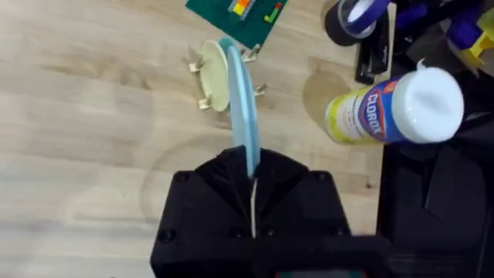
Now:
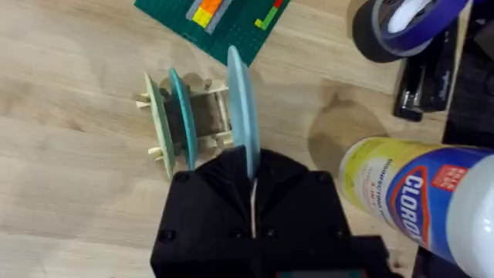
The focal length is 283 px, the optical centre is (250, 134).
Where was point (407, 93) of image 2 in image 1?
[363, 64]
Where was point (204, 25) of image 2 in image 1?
[241, 14]
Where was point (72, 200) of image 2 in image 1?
[144, 139]
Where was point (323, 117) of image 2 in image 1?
[310, 82]
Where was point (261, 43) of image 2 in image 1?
[268, 31]
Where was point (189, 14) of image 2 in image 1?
[230, 7]
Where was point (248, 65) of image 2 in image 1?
[261, 45]
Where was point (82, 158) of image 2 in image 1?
[151, 109]
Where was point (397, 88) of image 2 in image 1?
[356, 63]
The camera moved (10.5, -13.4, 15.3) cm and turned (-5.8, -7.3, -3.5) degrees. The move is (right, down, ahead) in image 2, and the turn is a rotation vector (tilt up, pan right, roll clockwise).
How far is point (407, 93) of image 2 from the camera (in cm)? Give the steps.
In image 1: (363, 64)
Lens distortion: small
Without the rotation = (363, 64) rotated by (5.8, 7.3, 3.5) degrees = (417, 36)
Parallax in y = 36 − 93 = -57 px
Pixels from centre = 36 − 134 = -98 px
Depth = (focal length × move down − pixels from centre × move ahead) ÷ parallax = (283 × (-13.4) − (-98) × 15.3) ÷ (-57) = (-3792.2 − (-1499.4)) ÷ (-57) = -2292.8 ÷ (-57) = 40.2 cm
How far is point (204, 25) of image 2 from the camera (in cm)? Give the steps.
In image 1: (241, 14)
Lens distortion: small
Without the rotation = (241, 14) rotated by (5.8, 7.3, 3.5) degrees = (286, -22)
Parallax in x = 286 − 204 = 82 px
Pixels from centre = 286 − 250 = 36 px
Depth = (focal length × move right − pixels from centre × move ahead) ÷ parallax = (283 × 10.5 − 36 × 15.3) ÷ 82 = (2971.5 − 550.8) ÷ 82 = 2420.7 ÷ 82 = 29.5 cm
